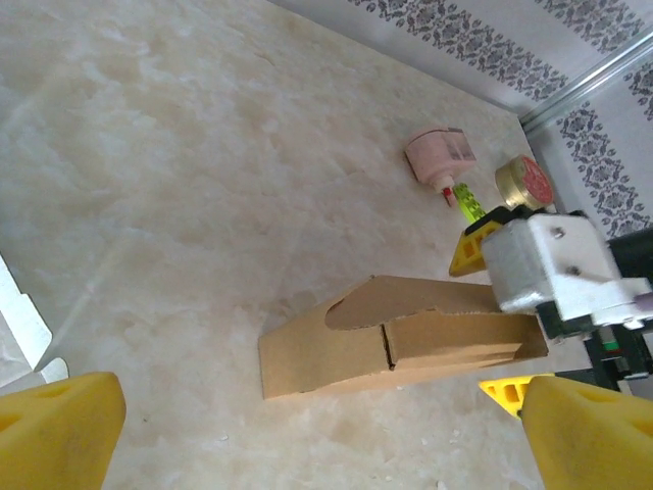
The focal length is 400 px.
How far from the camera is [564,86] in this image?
0.811 m

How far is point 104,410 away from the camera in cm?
8.7

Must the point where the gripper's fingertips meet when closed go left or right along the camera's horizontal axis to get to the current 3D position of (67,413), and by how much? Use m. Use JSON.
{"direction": "left", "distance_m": 0.049}

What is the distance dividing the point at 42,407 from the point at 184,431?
0.232 metres

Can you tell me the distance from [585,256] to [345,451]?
24.5cm

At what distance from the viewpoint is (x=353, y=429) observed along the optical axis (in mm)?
348

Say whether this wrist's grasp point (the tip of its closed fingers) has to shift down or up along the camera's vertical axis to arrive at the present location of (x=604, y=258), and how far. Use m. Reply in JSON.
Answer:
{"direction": "up", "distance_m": 0.029}

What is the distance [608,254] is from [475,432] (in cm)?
29.2

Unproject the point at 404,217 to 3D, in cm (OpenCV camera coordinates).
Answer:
(10.6, -3.8, 50.4)

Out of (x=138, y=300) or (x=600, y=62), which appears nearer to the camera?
(x=138, y=300)

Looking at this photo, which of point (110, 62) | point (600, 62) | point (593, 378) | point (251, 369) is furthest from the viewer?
point (600, 62)

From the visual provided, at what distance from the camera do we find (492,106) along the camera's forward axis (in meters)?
0.793

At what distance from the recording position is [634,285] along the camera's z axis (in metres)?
0.201

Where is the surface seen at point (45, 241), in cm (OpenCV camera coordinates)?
(-19.4, -0.5, 28.0)

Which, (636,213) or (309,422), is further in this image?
(636,213)

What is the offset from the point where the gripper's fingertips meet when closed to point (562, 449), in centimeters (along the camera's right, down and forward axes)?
(4.8, 0.6, -1.4)

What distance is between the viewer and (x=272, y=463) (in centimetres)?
30.1

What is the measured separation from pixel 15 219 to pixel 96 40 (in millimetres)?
197

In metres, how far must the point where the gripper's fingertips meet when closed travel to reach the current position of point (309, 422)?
0.260

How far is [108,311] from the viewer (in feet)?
0.932

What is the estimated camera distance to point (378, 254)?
452 millimetres

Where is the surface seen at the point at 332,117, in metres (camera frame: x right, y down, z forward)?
(0.016, -0.165, 0.508)

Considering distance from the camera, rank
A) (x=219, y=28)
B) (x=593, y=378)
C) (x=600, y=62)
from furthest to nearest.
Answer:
(x=600, y=62), (x=219, y=28), (x=593, y=378)

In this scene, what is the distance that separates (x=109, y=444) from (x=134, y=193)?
0.907 ft

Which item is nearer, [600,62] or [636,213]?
[636,213]

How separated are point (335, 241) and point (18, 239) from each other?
0.270 metres

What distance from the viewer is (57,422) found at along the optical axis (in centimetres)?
7.3
